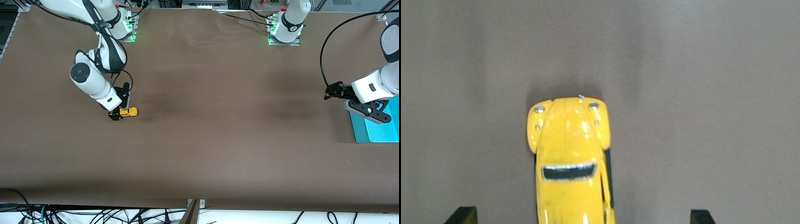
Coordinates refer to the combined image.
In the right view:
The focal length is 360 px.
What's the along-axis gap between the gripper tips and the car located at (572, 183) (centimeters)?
The axial distance from the jaws to the car located at (572, 183) is 2.9cm.
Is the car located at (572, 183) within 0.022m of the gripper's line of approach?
yes
